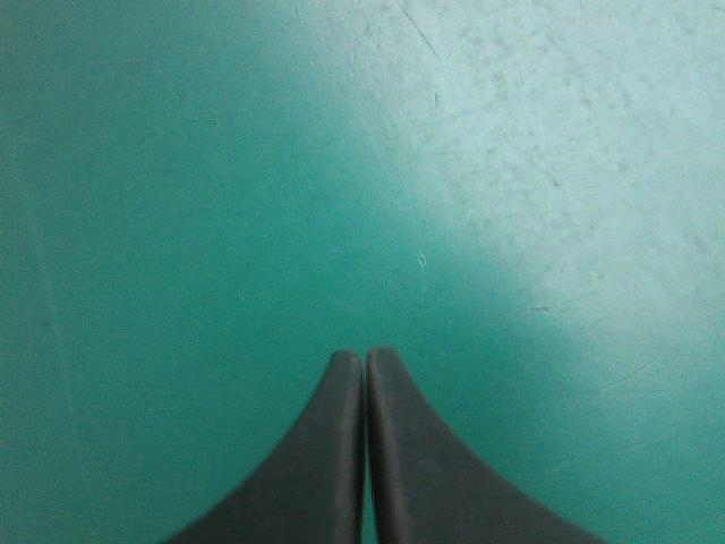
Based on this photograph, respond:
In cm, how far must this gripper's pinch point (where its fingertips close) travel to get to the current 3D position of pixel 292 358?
14.2

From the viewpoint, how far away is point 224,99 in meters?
0.269

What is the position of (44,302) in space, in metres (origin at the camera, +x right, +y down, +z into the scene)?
(-0.160, 0.030, 0.288)

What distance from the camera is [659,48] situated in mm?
225

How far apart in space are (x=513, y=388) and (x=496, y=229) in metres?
0.067

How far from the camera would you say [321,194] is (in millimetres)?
256

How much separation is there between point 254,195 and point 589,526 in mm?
199

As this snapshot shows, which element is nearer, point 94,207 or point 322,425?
point 322,425

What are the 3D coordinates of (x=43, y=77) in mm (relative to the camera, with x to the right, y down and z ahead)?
(-163, -86, 293)

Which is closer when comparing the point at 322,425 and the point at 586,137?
the point at 322,425

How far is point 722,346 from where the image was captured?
21.6 cm

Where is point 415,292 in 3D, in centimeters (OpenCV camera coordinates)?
(2.5, 2.1, 24.5)

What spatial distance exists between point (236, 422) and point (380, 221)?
11.5 centimetres

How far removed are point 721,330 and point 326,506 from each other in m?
0.208

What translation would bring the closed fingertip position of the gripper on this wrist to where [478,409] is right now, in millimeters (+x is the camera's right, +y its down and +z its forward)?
(49, 38, 117)

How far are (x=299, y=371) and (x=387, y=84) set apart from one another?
0.136 m

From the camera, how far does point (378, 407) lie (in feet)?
0.301

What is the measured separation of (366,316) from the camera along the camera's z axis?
24.9 centimetres

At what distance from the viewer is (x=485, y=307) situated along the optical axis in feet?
0.779

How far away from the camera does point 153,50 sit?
27.9 centimetres

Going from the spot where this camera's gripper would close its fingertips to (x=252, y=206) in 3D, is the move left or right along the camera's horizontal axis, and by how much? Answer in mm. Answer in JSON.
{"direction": "left", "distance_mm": 52}

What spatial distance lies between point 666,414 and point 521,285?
0.073m

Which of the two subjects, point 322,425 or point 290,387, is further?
point 290,387

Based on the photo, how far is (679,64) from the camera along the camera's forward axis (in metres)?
0.223

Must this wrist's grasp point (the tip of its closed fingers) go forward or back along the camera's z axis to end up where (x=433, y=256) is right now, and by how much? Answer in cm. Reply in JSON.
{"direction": "forward", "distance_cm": 12.3}
